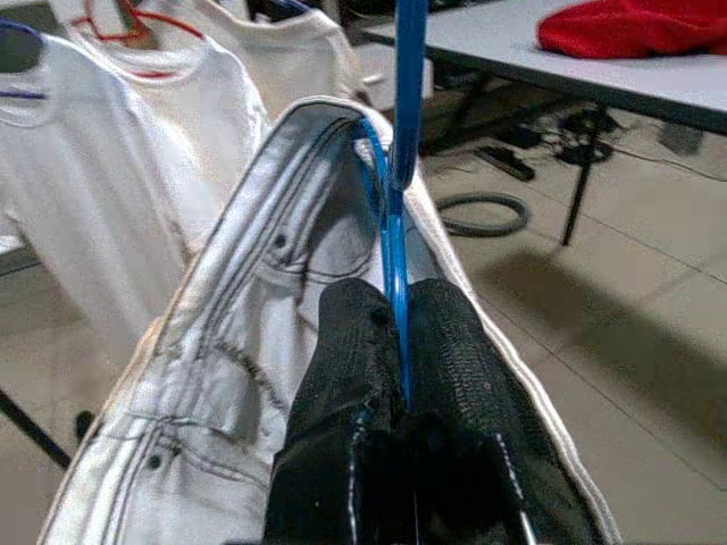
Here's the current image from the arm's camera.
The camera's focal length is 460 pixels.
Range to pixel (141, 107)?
Close to 0.555 metres.
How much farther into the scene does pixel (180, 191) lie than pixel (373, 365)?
0.529 metres.
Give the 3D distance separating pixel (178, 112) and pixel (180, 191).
Somewhere around 0.098 metres.
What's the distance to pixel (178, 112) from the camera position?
Depth: 0.577 metres.
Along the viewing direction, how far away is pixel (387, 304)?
Roughly 0.085 metres.
